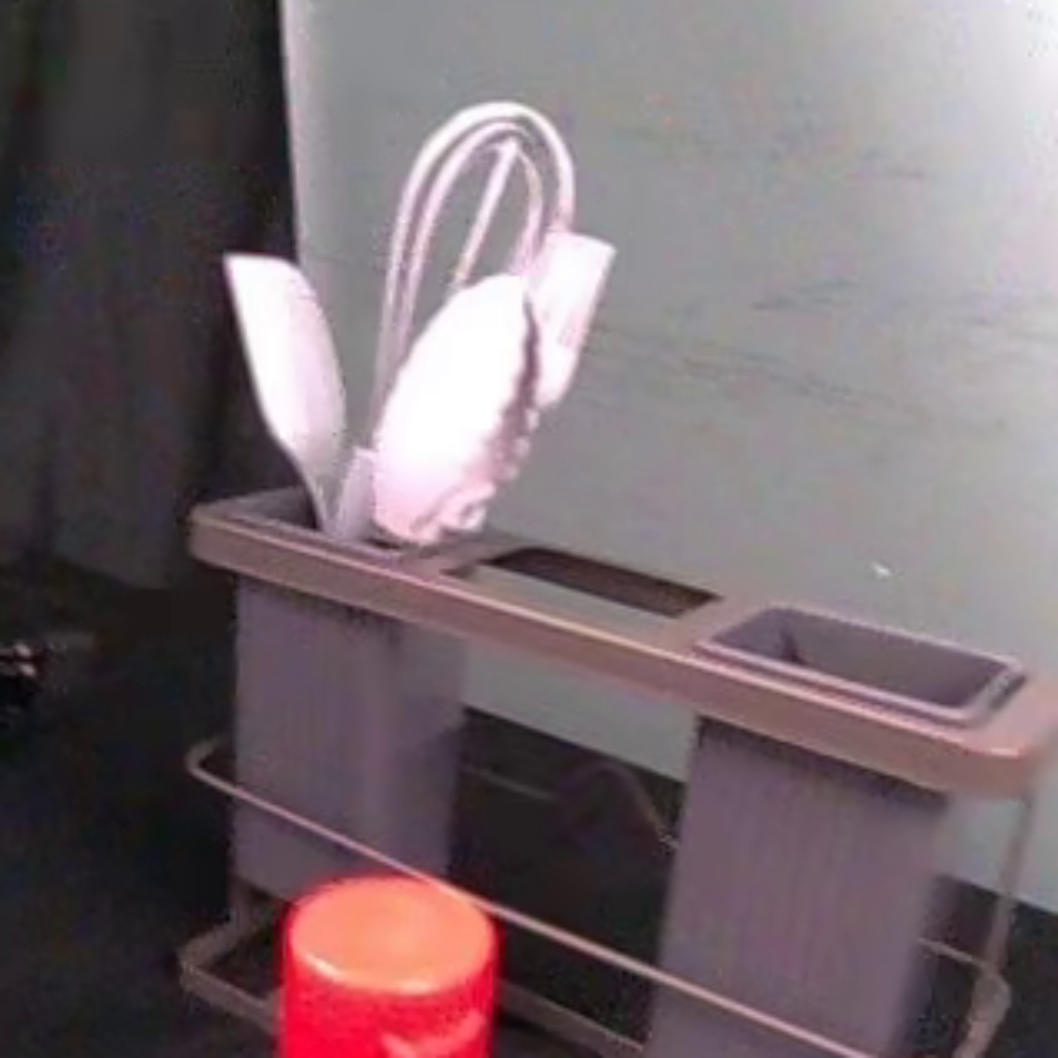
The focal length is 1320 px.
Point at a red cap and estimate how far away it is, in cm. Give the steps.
Pixel: (390, 959)
Edges: (285, 998), (495, 1005)
Span in the image = sqrt((495 - 285)**2 + (1005 - 998)**2) = 210 px
True span ~ 2.9 cm
Depth = focal length * true span / span in the image = 1320 * 2.9 / 210 = 18.2 cm
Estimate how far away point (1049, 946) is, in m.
0.51
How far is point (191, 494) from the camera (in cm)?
104.1
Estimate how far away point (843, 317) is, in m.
0.81
